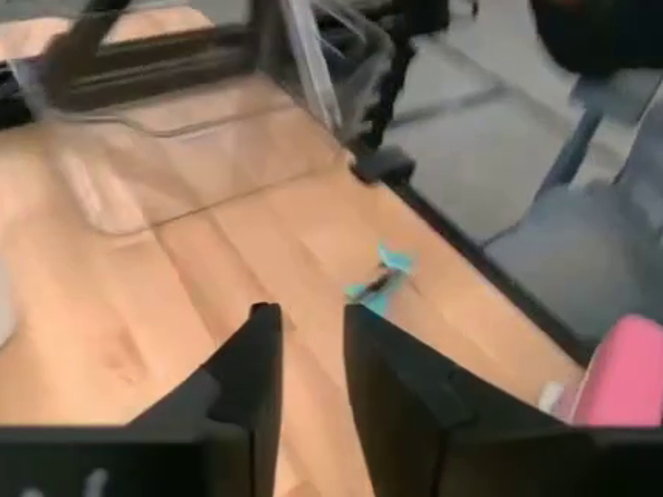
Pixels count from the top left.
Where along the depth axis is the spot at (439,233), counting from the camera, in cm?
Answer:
40.9 cm
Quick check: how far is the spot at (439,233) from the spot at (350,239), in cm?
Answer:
7.4 cm
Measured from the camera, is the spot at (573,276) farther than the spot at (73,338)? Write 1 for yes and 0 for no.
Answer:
1
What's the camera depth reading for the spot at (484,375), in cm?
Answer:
32.9 cm
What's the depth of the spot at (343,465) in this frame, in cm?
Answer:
27.0 cm
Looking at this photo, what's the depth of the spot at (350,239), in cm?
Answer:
38.4 cm
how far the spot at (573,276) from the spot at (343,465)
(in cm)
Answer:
46.6 cm
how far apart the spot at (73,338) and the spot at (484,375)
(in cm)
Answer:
25.3 cm
